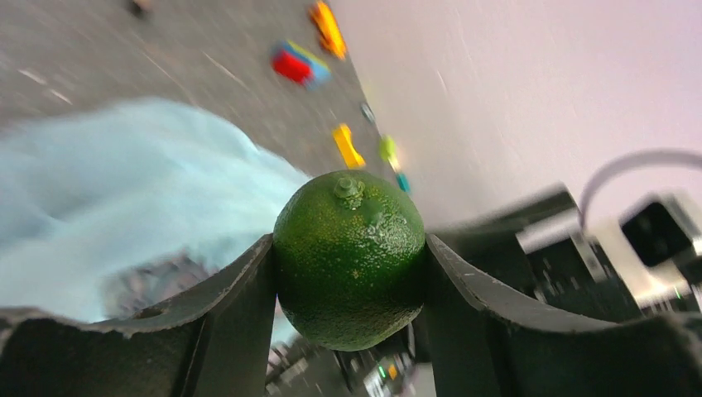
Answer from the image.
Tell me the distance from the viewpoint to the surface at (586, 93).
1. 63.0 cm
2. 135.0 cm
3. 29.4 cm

1.

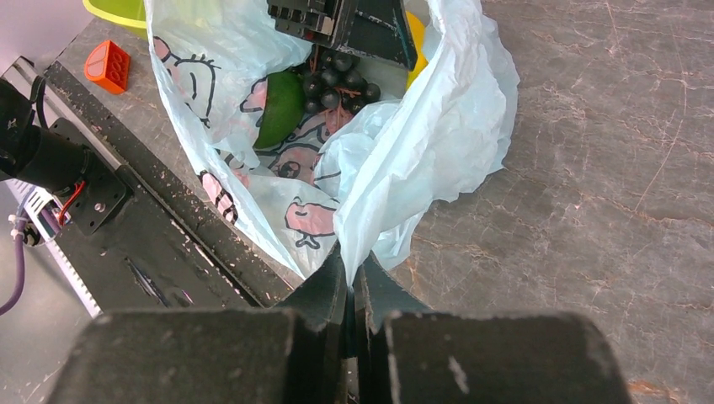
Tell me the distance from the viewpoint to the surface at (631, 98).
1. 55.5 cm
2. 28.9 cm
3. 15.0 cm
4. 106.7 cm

2.

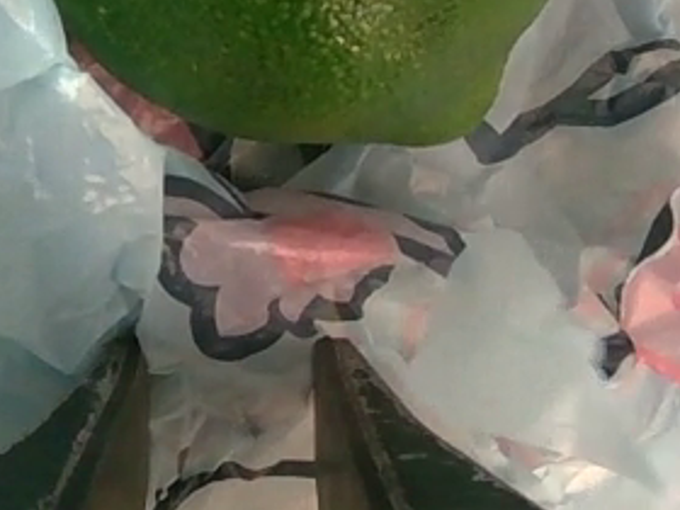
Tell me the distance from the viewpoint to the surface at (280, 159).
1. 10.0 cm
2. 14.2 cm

2.

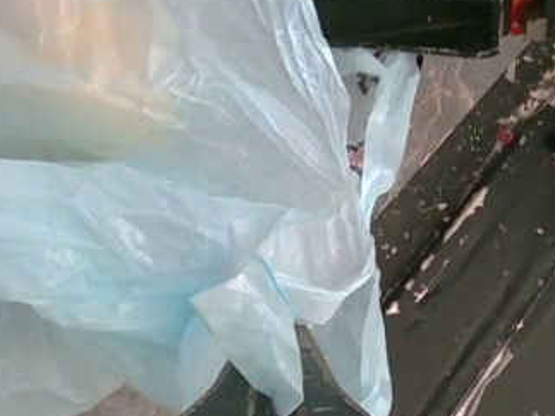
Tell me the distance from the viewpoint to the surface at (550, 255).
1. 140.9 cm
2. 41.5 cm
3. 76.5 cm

2.

